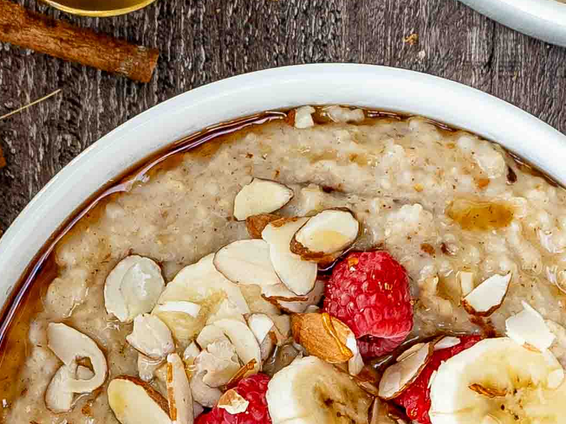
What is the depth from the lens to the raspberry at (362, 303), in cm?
42.6
